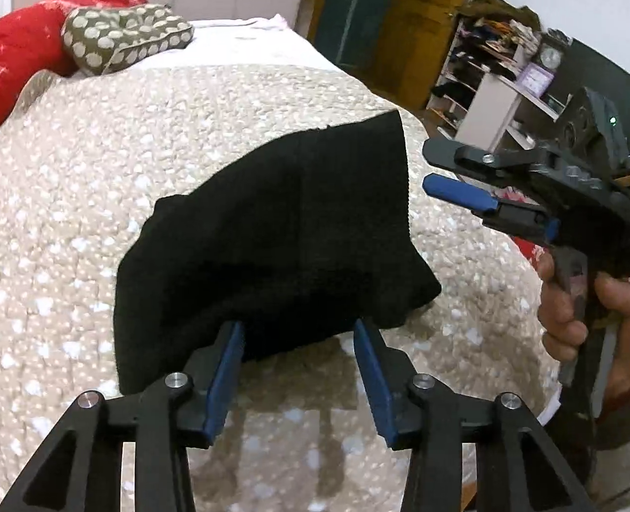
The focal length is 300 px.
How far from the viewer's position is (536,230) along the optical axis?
0.597 feet

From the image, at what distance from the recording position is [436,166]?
6.29 inches

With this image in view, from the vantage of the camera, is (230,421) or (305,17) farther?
(305,17)

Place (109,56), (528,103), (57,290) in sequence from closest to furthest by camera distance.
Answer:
(57,290)
(109,56)
(528,103)

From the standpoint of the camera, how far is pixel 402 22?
2.277m

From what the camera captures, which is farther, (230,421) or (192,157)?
(192,157)

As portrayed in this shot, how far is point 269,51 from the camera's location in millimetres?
745

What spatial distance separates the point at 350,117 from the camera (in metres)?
0.482

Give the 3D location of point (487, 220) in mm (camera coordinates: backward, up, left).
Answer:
(-208, 27, -135)

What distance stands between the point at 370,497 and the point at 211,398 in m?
0.149

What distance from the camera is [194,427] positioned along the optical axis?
63mm

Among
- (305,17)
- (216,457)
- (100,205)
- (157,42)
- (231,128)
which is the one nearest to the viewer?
(216,457)

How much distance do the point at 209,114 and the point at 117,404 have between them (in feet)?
1.375

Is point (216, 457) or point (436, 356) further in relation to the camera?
point (436, 356)

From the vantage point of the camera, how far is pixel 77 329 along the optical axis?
0.161 metres

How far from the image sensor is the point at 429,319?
0.243 meters

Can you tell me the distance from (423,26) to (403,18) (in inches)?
14.29

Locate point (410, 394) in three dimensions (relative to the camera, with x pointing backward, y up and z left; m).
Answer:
(-0.075, -0.038, -0.027)

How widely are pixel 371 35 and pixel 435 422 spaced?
11.946 feet

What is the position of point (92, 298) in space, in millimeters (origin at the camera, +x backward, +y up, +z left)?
(-180, -32, 164)

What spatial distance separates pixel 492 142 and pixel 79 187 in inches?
68.46

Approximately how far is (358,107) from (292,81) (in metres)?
0.150

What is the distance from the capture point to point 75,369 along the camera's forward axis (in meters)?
0.144
